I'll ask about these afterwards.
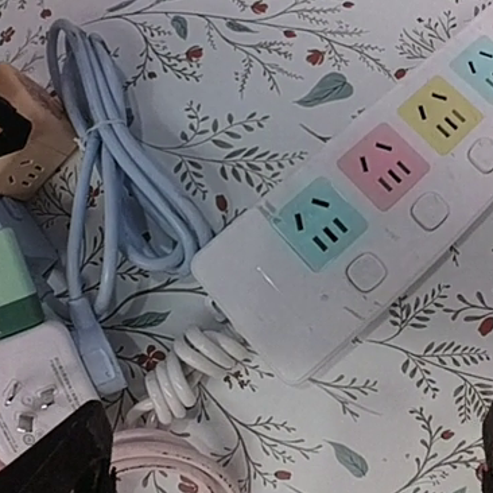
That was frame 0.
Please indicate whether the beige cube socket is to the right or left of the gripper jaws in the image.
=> left
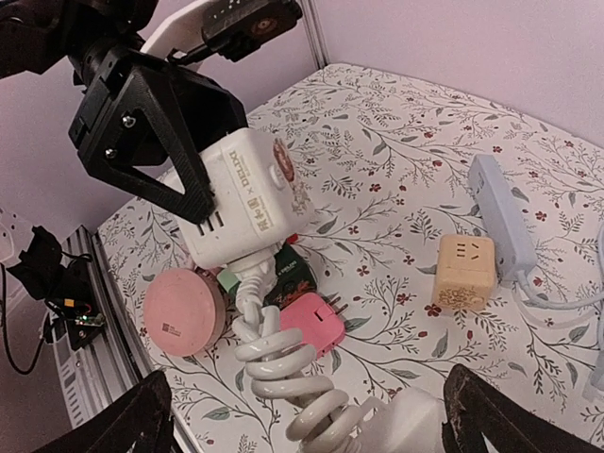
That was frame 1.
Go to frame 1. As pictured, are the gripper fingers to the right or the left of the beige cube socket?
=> left
